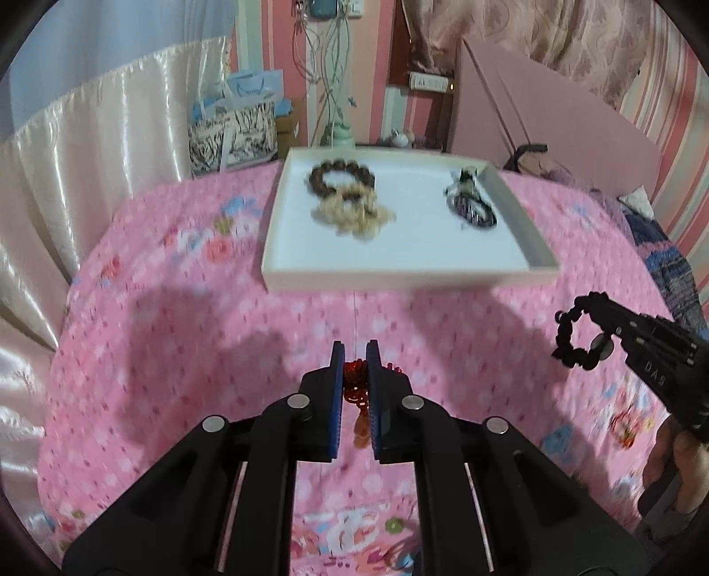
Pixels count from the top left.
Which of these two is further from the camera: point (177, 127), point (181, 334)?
Point (177, 127) is more distant.
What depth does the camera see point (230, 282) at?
I'd estimate 255mm.
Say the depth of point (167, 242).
Roughly 275mm from the viewpoint.
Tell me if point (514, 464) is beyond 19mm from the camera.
yes
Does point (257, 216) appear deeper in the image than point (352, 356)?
yes
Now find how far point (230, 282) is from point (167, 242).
Best guess: 115mm.
